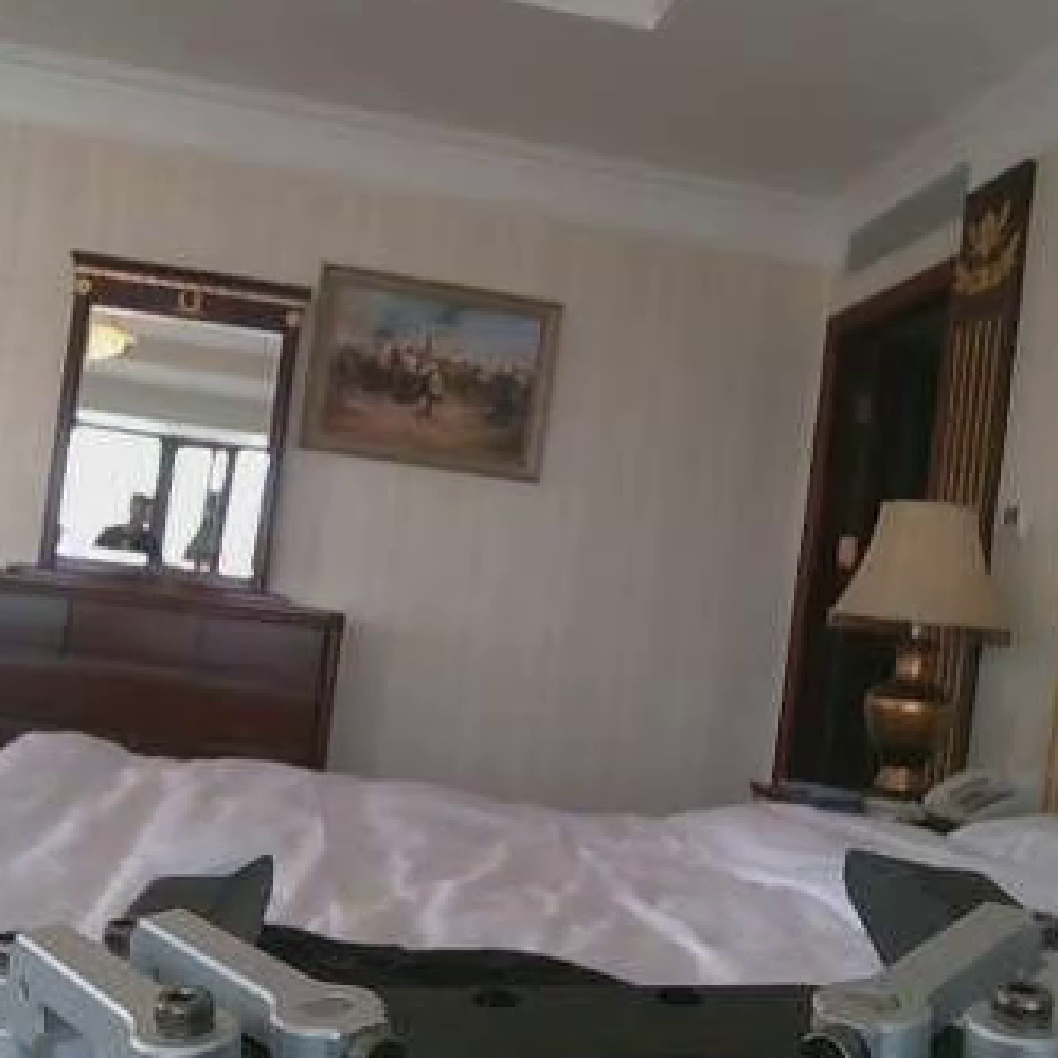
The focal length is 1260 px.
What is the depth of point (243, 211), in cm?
400.0
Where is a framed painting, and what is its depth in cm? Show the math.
Pixel: (430, 376)
Opposite edges: (309, 355), (548, 392)
Size in the image = √((548 − 309)² + (392 − 355)²) = 242 px
True size ≈ 79.1 cm
Depth = focal length × true size ÷ size in the image = 1260 × 79.1 ÷ 242 = 411.8 cm
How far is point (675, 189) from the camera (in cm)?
427.0
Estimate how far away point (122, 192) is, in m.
3.930
